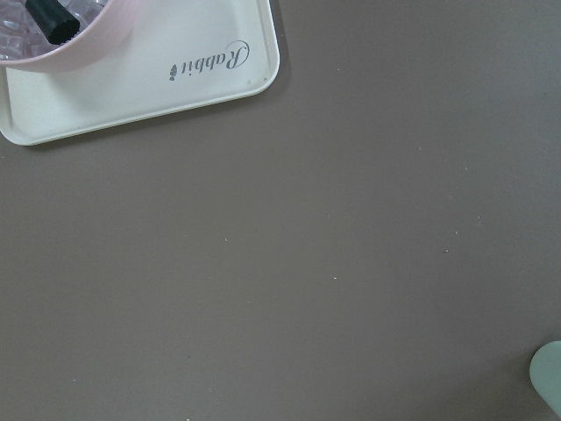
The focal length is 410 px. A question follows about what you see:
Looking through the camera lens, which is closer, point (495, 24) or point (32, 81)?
point (495, 24)

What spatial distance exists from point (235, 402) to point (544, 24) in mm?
471

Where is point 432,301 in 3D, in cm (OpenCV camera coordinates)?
(14.3, 8.3, 38.4)

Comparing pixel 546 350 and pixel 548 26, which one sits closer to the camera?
pixel 546 350

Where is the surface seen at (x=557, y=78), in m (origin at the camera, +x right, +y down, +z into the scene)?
(0.262, -0.127, 0.384)

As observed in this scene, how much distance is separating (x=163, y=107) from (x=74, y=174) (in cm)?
11.9

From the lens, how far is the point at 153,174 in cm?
42.0

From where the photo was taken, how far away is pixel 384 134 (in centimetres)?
39.8

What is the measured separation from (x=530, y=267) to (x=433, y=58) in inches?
8.59

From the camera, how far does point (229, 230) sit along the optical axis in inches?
16.07

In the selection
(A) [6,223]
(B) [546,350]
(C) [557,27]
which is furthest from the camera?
(A) [6,223]

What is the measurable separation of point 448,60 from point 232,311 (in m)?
0.323

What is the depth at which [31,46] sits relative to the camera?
37.8 cm

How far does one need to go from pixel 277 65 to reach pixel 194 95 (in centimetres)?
9.0

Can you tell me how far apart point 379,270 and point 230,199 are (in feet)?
0.528

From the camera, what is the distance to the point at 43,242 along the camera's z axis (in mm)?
428

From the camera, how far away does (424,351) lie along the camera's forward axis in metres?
0.382

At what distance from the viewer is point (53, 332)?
0.421 meters

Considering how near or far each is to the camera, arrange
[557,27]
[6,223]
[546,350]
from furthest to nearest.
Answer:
[6,223]
[557,27]
[546,350]

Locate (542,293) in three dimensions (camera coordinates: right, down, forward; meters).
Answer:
(0.241, 0.074, 0.375)

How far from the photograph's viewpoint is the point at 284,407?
39.2 centimetres

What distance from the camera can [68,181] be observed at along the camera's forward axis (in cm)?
42.9
